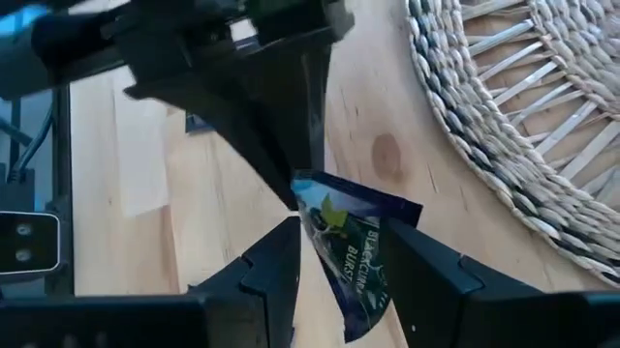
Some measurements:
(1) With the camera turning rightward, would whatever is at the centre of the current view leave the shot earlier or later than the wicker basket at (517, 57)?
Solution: earlier
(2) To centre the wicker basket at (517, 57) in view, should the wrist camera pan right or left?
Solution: right
